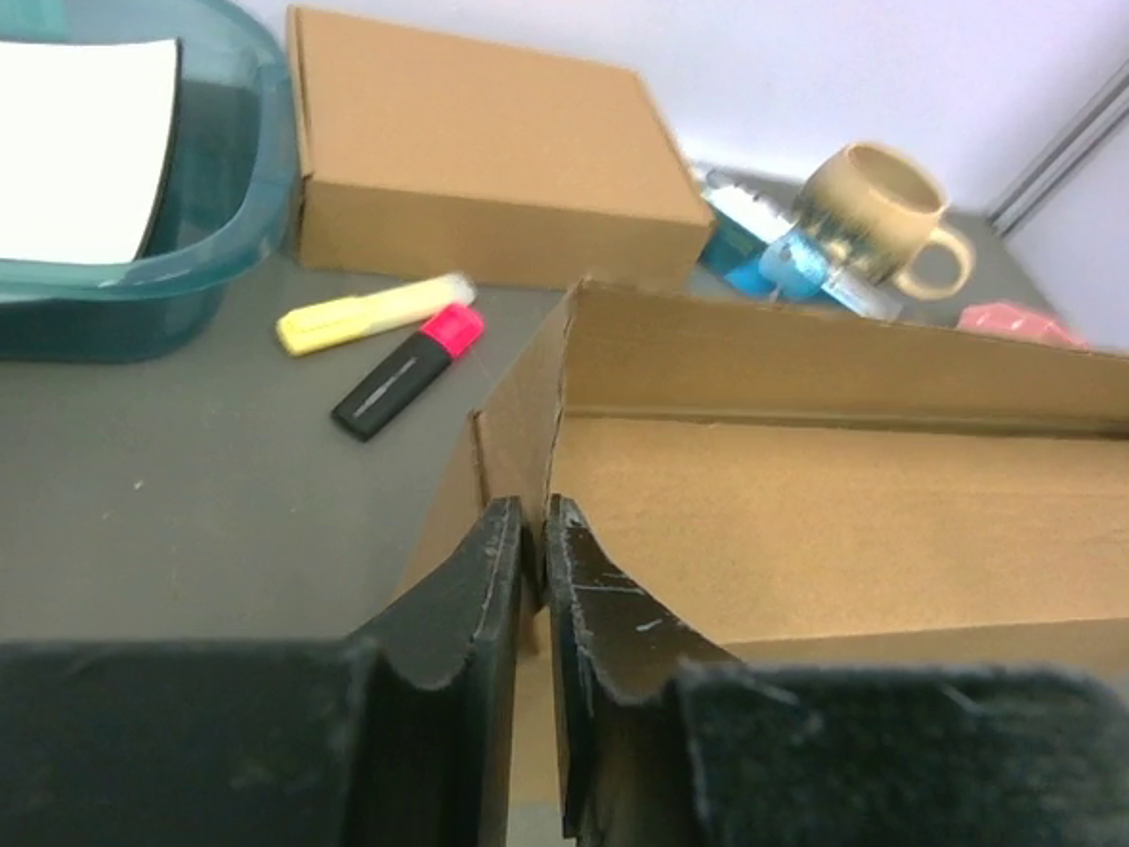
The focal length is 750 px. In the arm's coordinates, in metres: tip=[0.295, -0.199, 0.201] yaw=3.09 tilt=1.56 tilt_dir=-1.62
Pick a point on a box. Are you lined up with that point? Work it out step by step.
Box: at (507, 165)
Spot straight below the gripper: (531, 516)
Error right in the picture: about 0.020 m (measured in the arm's xy plane; from this camera angle, the point appears left of the landing spot)
Error up in the picture: about 0.326 m
Picture right, in the arm's axes = (cos(yaw), sin(yaw)) = (cos(3.09), sin(3.09)) = (-0.999, 0.052)
Picture up, in the arm's axes = (-sin(yaw), cos(yaw)) = (-0.052, -0.999)
Move = error right * picture right + error up * picture up = 0.020 * (-0.999, 0.052) + 0.326 * (-0.052, -0.999) = (-0.037, -0.325) m
Goal = tip + move = (0.295, -0.199) + (-0.037, -0.325) = (0.258, -0.524) m
Length of the move = sqrt((-0.037)^2 + (-0.325)^2) = 0.327 m
Lined up (within 0.02 m)? 0.327 >= 0.02, so no
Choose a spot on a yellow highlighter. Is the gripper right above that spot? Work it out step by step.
Yellow highlighter: at (329, 324)
Spot straight below the gripper: (531, 516)
Error right in the picture: about -0.060 m
Error up in the picture: about 0.210 m
Picture right, in the arm's axes = (cos(yaw), sin(yaw)) = (cos(3.09), sin(3.09)) = (-0.999, 0.052)
Picture up, in the arm's axes = (-sin(yaw), cos(yaw)) = (-0.052, -0.999)
Move = error right * picture right + error up * picture up = -0.060 * (-0.999, 0.052) + 0.210 * (-0.052, -0.999) = (0.049, -0.213) m
Goal = tip + move = (0.295, -0.199) + (0.049, -0.213) = (0.344, -0.412) m
Length of the move = sqrt(0.049^2 + (-0.213)^2) = 0.219 m
Lined up (within 0.02 m)? 0.219 >= 0.02, so no
